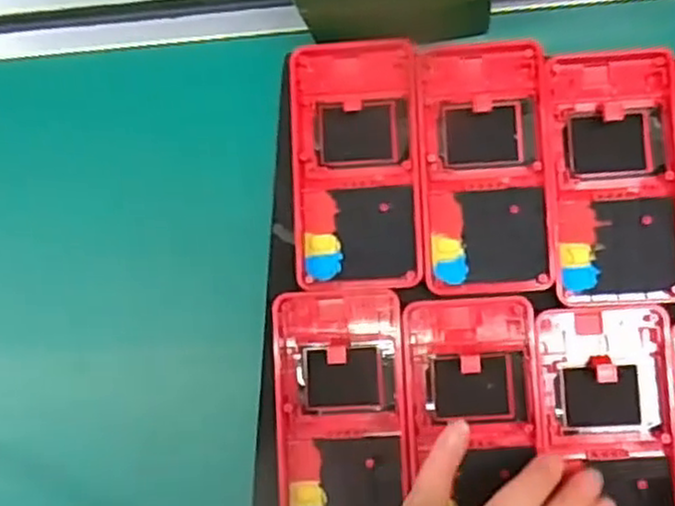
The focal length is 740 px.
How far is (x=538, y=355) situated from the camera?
13.41 inches

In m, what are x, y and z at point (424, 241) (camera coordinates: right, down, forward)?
(0.043, -0.006, 0.359)

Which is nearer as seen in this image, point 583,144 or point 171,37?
point 583,144

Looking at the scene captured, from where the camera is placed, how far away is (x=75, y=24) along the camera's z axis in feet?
2.222

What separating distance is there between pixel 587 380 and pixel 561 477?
0.054 meters

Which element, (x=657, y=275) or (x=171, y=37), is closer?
(x=657, y=275)

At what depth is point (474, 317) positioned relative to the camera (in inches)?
13.82

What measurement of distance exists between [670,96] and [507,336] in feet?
0.458

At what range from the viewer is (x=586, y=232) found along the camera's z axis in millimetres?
349

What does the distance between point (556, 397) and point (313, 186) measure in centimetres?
15.8

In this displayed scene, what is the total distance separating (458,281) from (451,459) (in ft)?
0.299

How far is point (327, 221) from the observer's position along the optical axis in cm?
37.0

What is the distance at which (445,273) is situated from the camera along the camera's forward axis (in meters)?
0.355

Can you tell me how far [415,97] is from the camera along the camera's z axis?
366mm

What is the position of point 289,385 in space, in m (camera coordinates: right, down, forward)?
(-0.023, 0.065, 0.361)

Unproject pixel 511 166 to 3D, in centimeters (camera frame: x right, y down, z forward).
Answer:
(8.7, -4.3, 36.3)

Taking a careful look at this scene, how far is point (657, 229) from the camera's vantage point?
343 mm

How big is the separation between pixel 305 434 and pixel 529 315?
0.123m

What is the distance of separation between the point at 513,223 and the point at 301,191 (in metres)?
0.106

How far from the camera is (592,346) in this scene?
345mm
